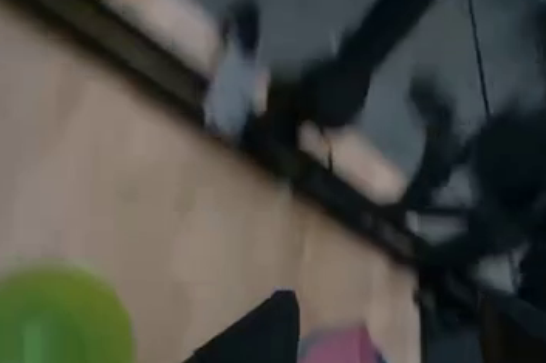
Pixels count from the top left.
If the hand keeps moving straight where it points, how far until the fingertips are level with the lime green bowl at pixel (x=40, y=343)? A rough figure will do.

about 23 centimeters

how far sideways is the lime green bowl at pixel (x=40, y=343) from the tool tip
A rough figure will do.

left by 25 centimeters

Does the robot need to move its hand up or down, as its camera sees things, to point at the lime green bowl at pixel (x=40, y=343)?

down

